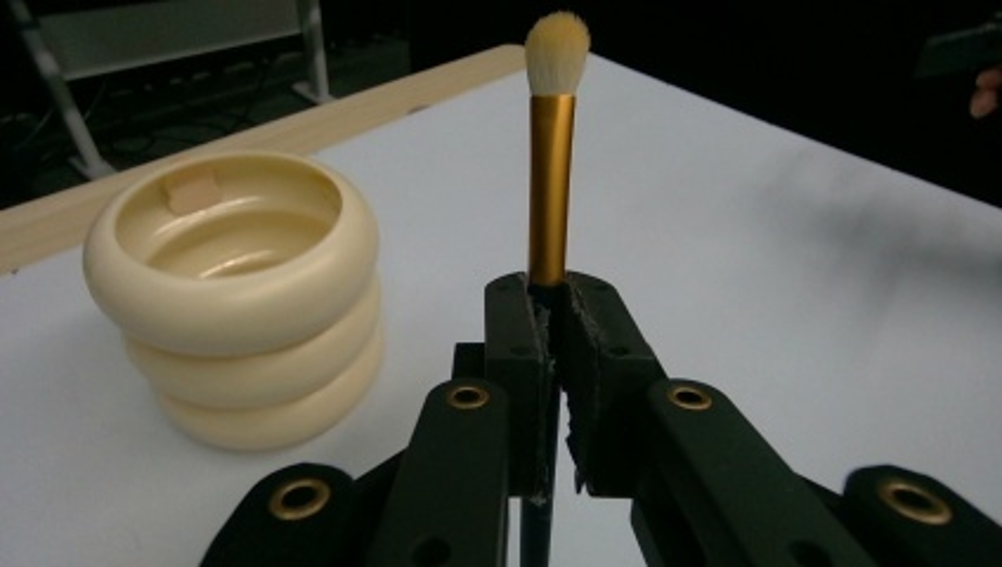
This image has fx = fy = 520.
<question>Give me the width of the cream holder, please. I need it in inches.</question>
<answer>4.1</answer>
<question>Which is nearest the camera out of the cream holder and the brush located at [558, 41]?</question>
<answer>brush</answer>
